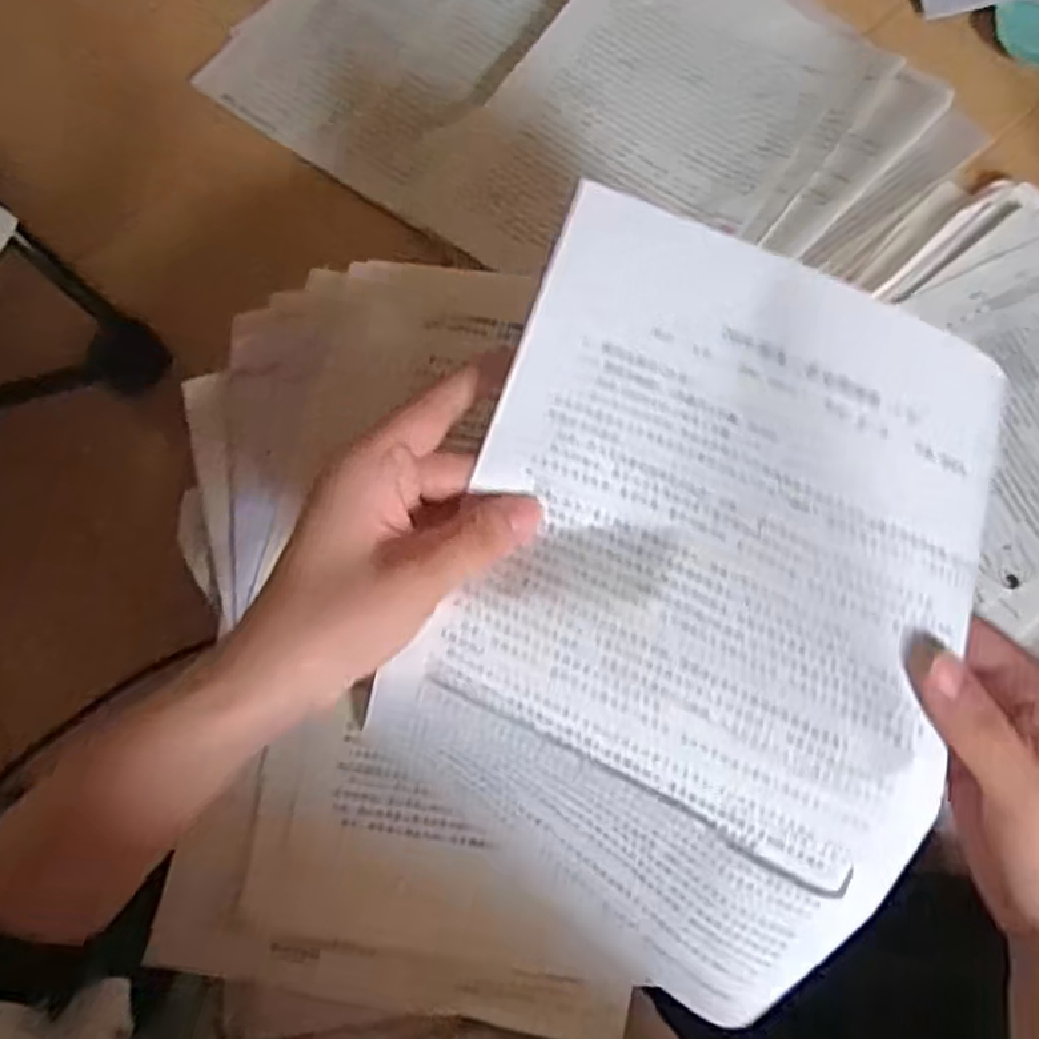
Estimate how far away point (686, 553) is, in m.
0.288
